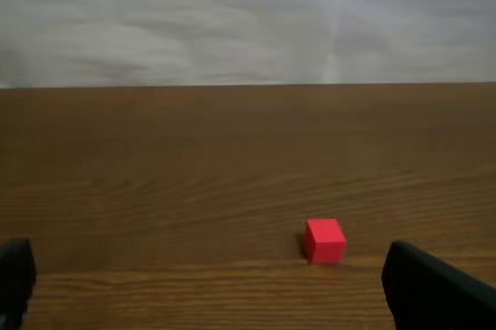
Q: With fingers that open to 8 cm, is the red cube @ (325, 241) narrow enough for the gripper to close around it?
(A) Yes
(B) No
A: A
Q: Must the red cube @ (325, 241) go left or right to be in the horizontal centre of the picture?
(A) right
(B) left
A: B
